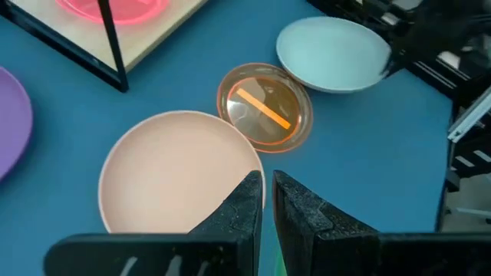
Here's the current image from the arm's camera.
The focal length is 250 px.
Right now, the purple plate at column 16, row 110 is 33.8 cm from the gripper tips.
